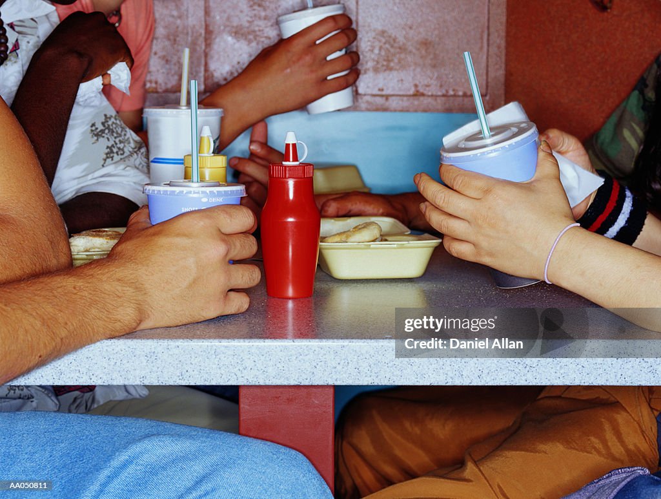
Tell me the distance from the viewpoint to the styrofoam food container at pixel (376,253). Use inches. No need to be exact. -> 51 inches from the camera.
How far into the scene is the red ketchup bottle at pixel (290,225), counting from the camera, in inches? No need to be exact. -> 47 inches.
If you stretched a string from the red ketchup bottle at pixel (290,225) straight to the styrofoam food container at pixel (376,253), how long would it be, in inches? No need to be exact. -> I'd say 6 inches.
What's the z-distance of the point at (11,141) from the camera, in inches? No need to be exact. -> 46 inches.
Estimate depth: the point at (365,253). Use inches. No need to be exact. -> 51 inches or so.
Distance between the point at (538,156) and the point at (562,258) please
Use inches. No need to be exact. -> That's roughly 5 inches.
